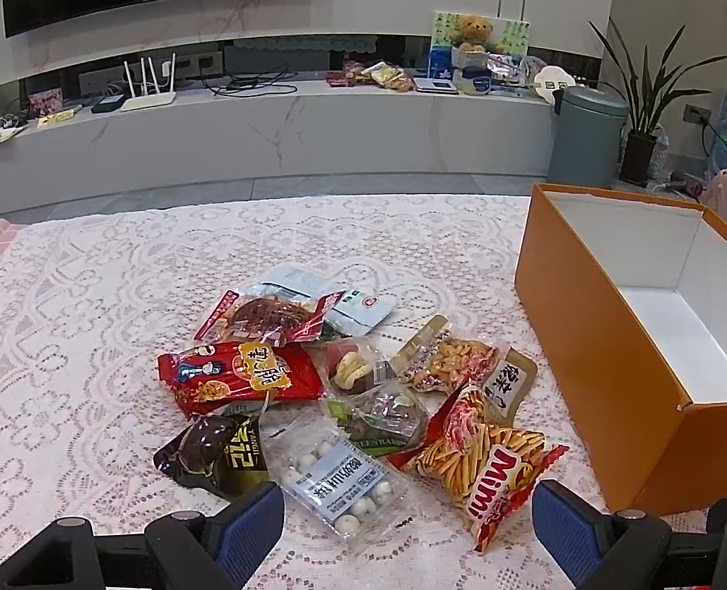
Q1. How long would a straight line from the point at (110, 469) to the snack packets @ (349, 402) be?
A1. roughly 17.9cm

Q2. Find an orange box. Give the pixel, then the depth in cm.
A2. (610, 381), 32.1cm

